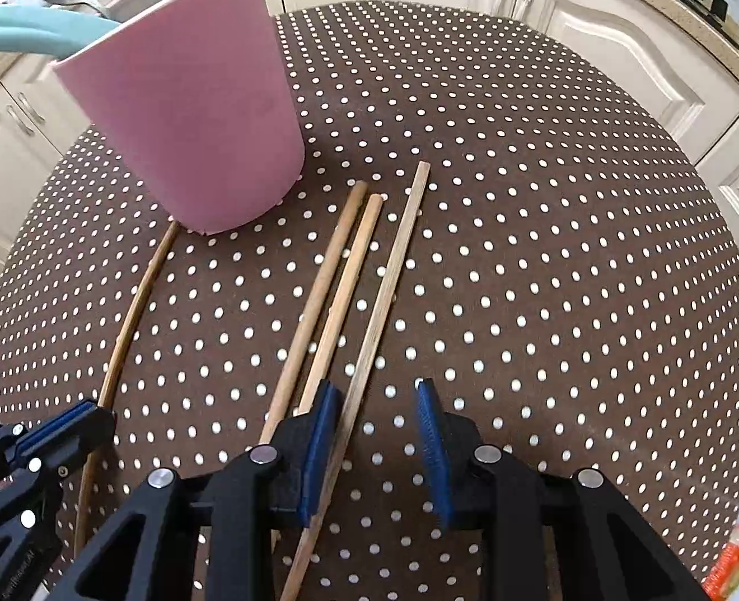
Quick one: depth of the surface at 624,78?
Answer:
13.9in
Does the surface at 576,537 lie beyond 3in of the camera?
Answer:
no
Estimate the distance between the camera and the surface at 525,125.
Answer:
6.2in
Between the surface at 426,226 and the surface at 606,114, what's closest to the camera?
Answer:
the surface at 426,226
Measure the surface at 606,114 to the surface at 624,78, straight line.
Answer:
15.6in
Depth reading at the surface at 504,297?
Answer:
5.0in
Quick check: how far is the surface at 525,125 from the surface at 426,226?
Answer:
3.6in
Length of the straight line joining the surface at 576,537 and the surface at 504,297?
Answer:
3.8in
